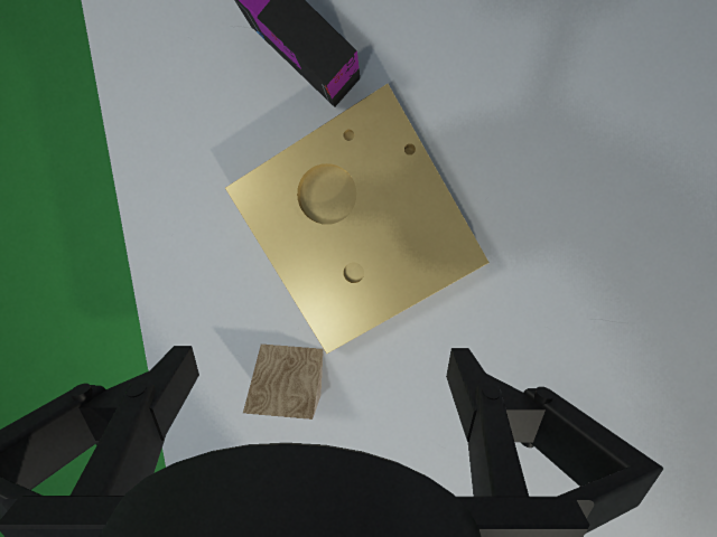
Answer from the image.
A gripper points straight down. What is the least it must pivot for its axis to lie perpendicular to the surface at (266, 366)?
about 42°
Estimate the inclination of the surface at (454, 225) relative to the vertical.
about 90°
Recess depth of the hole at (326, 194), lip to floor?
about 1 cm
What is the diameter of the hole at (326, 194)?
about 5 cm
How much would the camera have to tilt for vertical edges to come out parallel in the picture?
about 83°
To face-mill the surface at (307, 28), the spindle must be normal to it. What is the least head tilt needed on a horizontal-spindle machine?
about 90°
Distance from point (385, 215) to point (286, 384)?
about 16 cm
